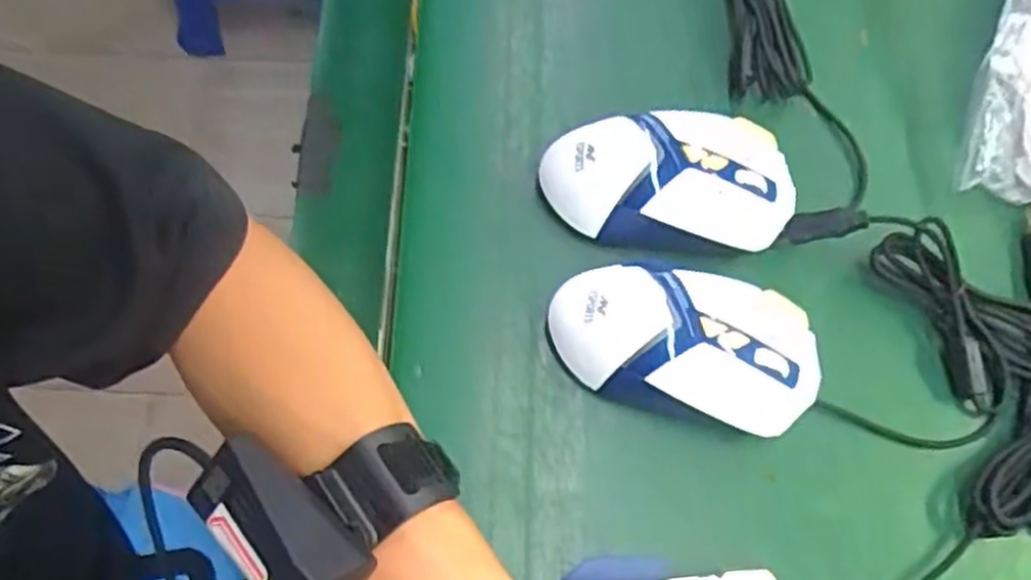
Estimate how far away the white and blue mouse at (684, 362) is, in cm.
36.4
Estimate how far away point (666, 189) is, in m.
0.365
